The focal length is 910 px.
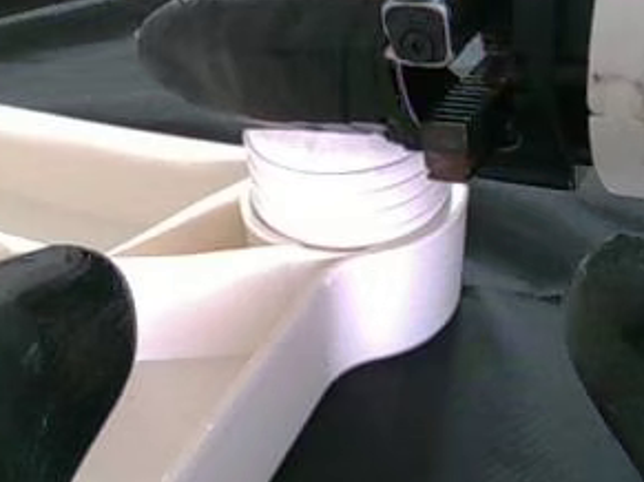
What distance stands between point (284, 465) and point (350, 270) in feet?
0.146

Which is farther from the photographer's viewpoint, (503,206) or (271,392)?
(503,206)

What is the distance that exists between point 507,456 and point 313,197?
0.068 m

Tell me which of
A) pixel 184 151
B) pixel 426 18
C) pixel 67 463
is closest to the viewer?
pixel 67 463

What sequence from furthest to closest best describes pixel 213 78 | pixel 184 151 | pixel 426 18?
pixel 184 151 → pixel 213 78 → pixel 426 18

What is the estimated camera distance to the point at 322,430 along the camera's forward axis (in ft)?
0.651

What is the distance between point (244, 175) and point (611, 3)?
0.368 feet

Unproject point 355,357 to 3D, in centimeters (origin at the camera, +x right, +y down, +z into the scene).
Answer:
(0.7, 2.7, 20.9)

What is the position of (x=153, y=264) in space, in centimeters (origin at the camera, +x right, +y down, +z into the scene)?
(-3.7, 0.5, 19.5)

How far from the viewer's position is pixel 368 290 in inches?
7.97

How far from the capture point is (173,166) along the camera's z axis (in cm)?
23.2

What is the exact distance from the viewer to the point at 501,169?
16.9 centimetres

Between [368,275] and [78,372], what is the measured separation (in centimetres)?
12.3

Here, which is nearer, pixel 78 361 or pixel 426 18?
pixel 78 361

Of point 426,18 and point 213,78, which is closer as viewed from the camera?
point 426,18

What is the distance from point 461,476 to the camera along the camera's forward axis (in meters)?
0.188

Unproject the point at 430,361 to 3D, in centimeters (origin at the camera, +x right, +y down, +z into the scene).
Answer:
(2.5, 2.8, 21.3)

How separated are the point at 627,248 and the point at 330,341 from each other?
0.114 m

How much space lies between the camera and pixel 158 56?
188 mm

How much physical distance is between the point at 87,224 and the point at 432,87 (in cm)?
12.3

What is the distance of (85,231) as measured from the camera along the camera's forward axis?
0.242 m

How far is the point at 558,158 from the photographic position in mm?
158

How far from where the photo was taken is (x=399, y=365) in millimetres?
212
